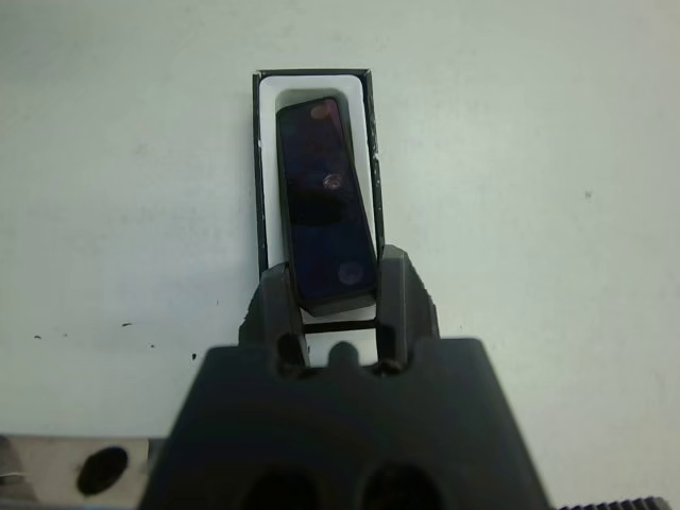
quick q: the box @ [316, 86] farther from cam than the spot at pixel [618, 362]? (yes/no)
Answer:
No
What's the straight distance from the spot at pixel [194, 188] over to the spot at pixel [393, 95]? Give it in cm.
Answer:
Roughly 10.2 centimetres
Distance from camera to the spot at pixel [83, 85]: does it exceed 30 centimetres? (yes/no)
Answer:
No
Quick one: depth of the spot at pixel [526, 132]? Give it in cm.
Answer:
Roughly 15.6 centimetres
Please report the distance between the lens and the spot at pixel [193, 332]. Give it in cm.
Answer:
Roughly 13.1 centimetres
